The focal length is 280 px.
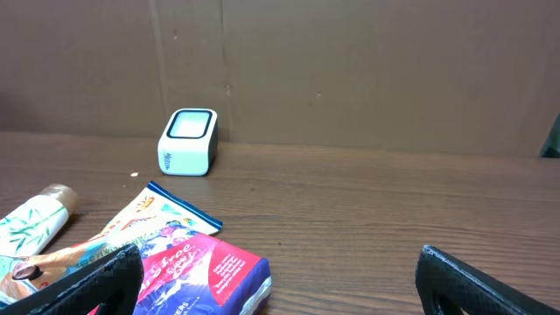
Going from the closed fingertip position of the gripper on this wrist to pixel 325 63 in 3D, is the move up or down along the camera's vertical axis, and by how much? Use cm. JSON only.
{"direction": "up", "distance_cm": 22.1}

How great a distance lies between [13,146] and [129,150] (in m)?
0.26

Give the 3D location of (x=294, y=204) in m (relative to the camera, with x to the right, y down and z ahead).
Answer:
(0.026, 0.073, 0.434)

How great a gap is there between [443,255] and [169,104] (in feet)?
2.12

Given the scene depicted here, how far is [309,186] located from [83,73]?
56.2 centimetres

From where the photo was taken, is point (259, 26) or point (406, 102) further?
point (406, 102)

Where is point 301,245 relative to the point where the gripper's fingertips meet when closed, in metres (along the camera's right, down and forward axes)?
(0.030, 0.077, 0.261)

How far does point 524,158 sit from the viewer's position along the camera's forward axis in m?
0.59

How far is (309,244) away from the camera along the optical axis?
358 millimetres

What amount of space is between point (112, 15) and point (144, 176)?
0.34 meters

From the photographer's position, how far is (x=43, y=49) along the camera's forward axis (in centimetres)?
61.5

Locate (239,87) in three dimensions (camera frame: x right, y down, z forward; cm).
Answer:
(-8.1, -14.8, 60.7)

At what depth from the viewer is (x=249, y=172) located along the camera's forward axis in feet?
1.71

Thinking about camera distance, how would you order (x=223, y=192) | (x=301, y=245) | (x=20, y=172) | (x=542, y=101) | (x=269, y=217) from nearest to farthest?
(x=301, y=245), (x=269, y=217), (x=223, y=192), (x=20, y=172), (x=542, y=101)

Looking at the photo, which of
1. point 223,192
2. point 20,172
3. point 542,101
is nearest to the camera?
point 223,192

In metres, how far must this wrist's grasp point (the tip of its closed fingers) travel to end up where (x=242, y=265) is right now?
0.17

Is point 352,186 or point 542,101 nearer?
point 352,186

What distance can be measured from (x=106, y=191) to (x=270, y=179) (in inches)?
10.70

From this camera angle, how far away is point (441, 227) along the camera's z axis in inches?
15.24

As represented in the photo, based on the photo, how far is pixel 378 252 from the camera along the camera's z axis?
347 mm

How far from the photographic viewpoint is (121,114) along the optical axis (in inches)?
26.11

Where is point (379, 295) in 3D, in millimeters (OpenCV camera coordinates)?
(105, 144, 291)

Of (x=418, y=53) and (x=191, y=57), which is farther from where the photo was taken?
(x=191, y=57)

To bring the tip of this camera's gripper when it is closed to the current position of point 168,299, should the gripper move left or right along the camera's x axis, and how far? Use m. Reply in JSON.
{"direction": "left", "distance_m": 0.086}

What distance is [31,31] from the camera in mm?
600

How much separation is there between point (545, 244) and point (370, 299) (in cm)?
26.3

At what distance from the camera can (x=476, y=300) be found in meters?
0.07
